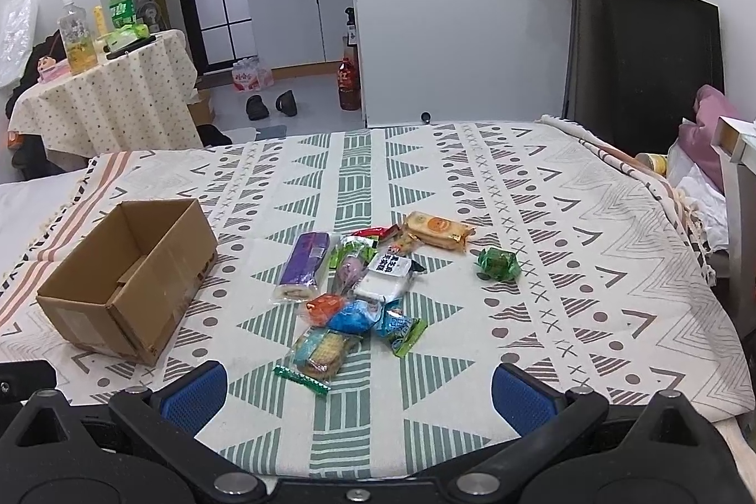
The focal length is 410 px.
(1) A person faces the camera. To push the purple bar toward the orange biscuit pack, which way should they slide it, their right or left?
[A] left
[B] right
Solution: A
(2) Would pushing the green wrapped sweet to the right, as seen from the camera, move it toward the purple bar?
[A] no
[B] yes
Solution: A
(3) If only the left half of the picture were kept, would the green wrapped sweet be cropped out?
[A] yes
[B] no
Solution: A
